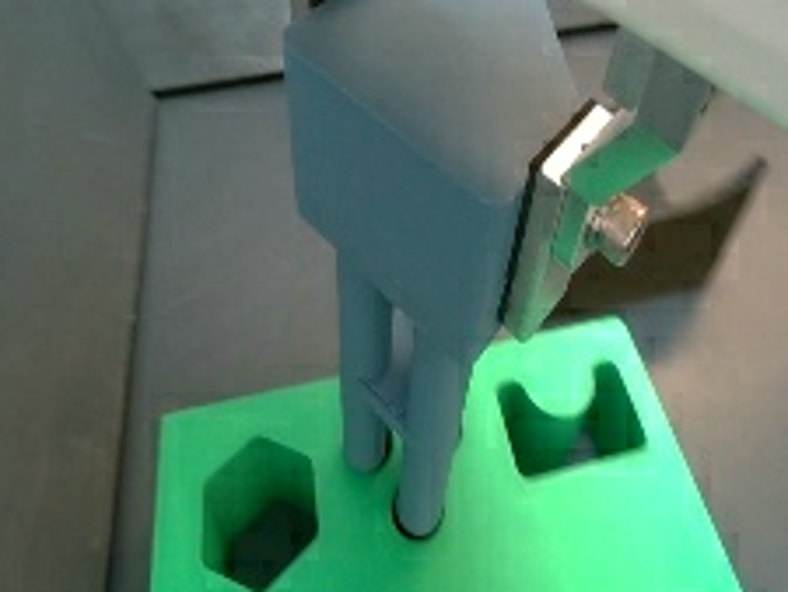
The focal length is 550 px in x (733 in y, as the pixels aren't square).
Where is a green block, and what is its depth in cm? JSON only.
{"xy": [576, 548], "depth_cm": 22.4}
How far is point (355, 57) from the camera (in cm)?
12.6
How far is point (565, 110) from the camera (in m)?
0.122
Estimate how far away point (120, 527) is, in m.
0.280
